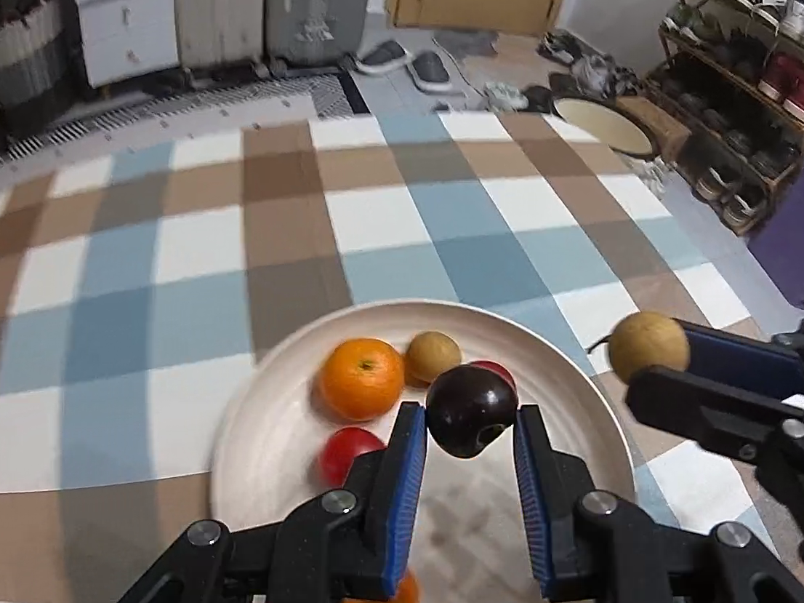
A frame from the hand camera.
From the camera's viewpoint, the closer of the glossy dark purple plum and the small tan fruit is the glossy dark purple plum.
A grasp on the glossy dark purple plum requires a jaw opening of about 2.8cm.
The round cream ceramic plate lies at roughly 22.9cm from the camera.
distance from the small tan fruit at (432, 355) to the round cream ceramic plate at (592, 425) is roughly 9.3cm
